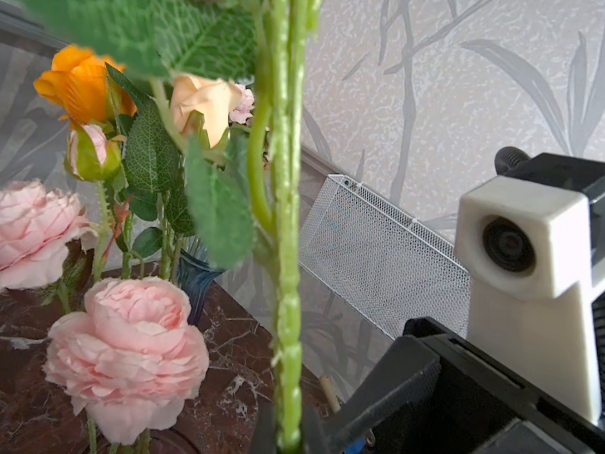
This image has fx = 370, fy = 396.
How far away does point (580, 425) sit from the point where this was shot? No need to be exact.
Around 14 cm.
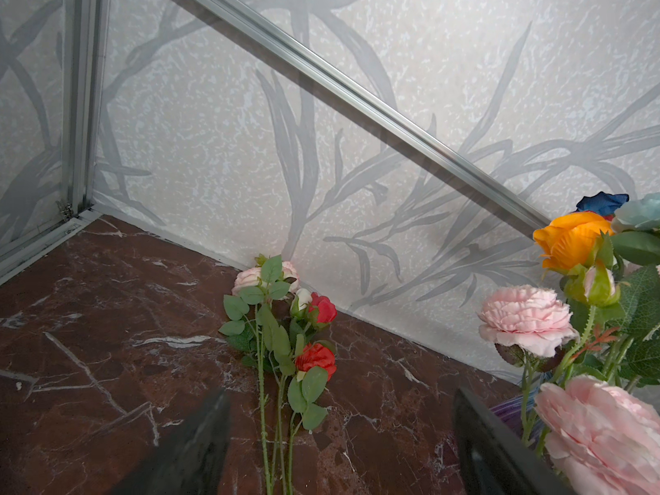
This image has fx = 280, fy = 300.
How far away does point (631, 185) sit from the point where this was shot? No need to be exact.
Around 52 cm.
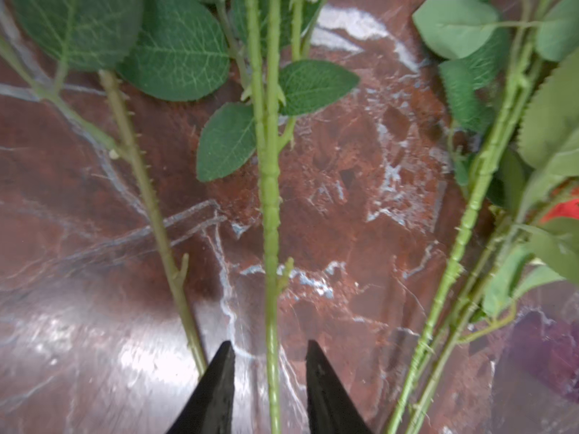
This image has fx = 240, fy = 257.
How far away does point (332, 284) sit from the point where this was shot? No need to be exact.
Around 14 cm.
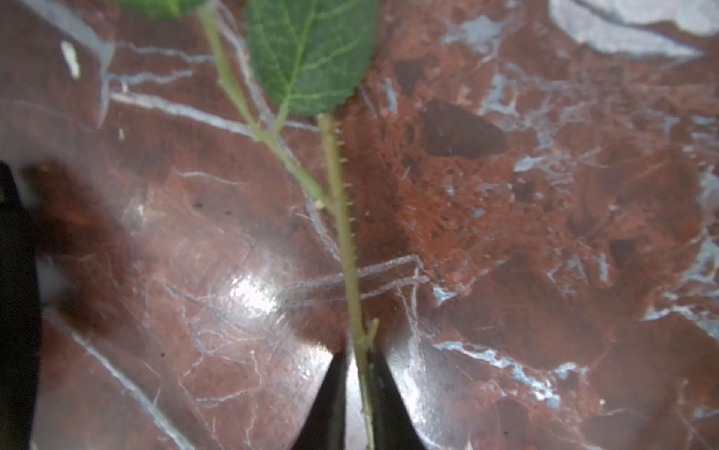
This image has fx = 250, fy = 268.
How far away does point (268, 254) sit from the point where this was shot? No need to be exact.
Around 9 cm.
